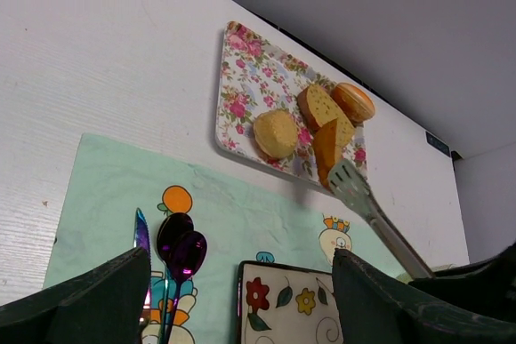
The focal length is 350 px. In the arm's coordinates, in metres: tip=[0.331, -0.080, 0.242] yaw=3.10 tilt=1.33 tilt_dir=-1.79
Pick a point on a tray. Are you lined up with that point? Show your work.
Tray: pixel (262, 79)
Spot straight below the gripper: (99, 308)
Error right in the picture ≈ 0.171 m
Error up in the picture ≈ 0.347 m
Picture right, in the arm's axes = (cos(yaw), sin(yaw)) = (cos(3.10), sin(3.10)) = (-0.999, 0.042)
Picture up, in the arm's axes = (-sin(yaw), cos(yaw)) = (-0.042, -0.999)
Move = error right × picture right + error up × picture up = 0.171 × (-0.999, 0.042) + 0.347 × (-0.042, -0.999) = (-0.185, -0.339) m
Target = tip + move = (0.331, -0.080) + (-0.185, -0.339) = (0.146, -0.419) m
Distance to move = √((-0.185)² + (-0.339)²) = 0.386 m
Lined up (within 0.02 m)? 0.386 ≥ 0.02, so no
